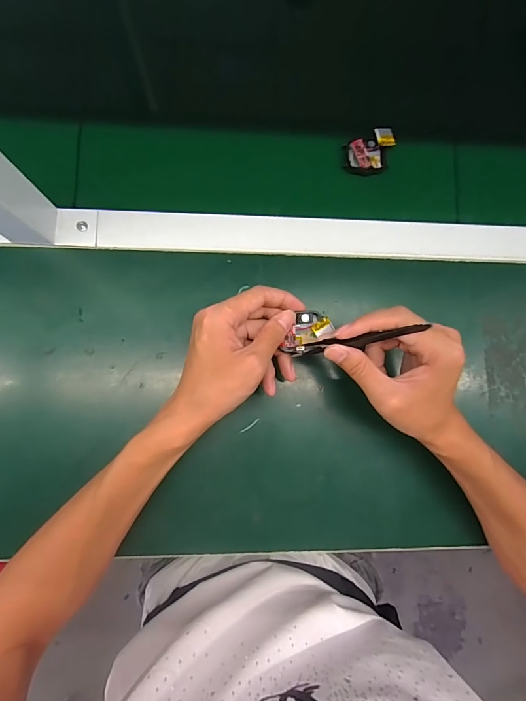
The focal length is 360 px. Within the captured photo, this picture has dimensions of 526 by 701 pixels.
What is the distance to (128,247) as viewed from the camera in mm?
374

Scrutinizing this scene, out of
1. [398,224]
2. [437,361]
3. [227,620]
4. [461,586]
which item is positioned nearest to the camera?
[437,361]

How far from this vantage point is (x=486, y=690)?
1.012 m

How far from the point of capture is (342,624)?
358 mm

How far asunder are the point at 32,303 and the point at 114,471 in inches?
7.65

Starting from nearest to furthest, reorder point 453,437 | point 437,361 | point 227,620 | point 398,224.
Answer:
point 437,361 → point 453,437 → point 227,620 → point 398,224

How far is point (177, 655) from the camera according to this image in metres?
0.285

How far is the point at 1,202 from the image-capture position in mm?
283

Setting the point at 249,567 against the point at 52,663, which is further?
the point at 52,663

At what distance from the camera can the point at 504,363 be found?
0.388 meters

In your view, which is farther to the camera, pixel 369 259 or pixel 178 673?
pixel 369 259

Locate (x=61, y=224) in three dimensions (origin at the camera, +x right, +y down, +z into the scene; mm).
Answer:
(-203, -127, 367)

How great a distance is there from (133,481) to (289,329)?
181mm

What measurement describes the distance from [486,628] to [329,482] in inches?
43.26

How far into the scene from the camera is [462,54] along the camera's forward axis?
2.480 feet

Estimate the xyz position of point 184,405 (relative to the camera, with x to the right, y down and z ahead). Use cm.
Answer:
(-6.2, 4.4, 28.8)

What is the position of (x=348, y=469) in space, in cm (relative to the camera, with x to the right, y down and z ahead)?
(8.5, 11.9, 36.2)

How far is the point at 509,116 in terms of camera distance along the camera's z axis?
0.766m

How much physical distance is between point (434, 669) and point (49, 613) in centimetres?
31.2

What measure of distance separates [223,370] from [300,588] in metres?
0.280

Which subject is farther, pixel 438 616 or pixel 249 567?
pixel 438 616

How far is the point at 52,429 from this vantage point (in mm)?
350

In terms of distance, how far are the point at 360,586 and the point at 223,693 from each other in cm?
28.6
